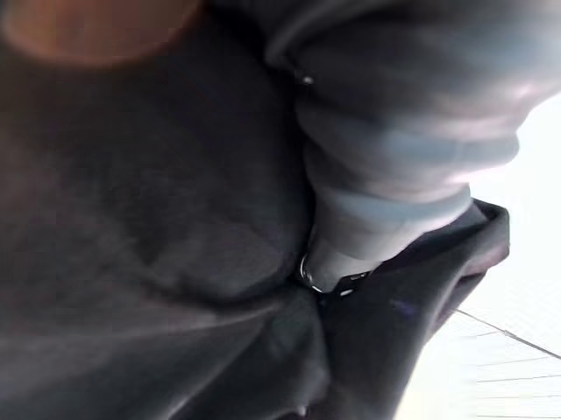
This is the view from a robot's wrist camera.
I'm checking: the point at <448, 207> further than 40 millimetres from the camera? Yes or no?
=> Yes
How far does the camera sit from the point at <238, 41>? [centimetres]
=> 7.4 centimetres
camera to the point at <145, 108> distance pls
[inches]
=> 2.7 inches
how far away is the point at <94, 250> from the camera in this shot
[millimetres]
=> 71 millimetres
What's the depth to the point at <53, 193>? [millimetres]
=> 65 millimetres
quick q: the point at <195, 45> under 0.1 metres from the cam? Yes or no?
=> Yes
